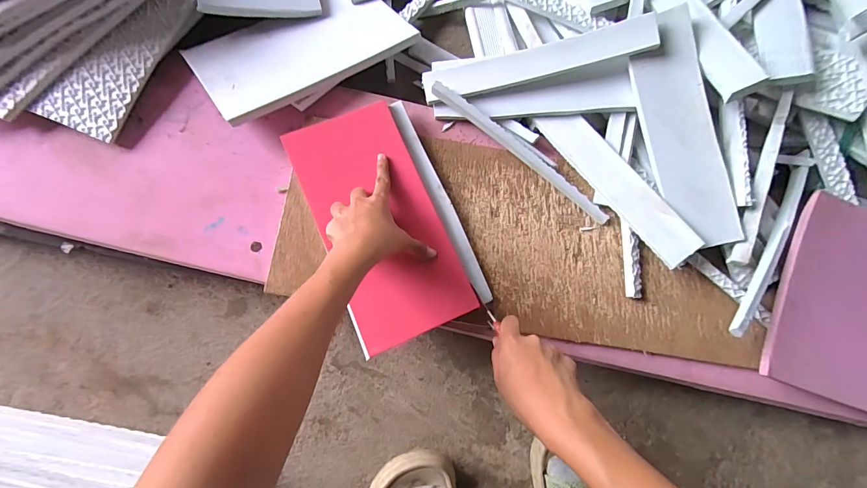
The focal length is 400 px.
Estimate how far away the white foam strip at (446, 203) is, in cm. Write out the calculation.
Endpoints: (393, 101), (489, 303)
Actual size ≈ 27.0 cm
Apparent size = sqrt((489 - 393)^2 + (303 - 101)^2) = 224 px
Depth = focal length * actual size / apparent size = 400 * 27.0 / 224 = 48.2 cm
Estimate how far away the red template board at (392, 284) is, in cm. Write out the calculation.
Endpoints: (339, 115), (424, 333)
Actual size ≈ 26.7 cm
Apparent size = sqrt((424 - 339)^2 + (333 - 115)^2) = 234 px
Depth = focal length * actual size / apparent size = 400 * 26.7 / 234 = 45.6 cm
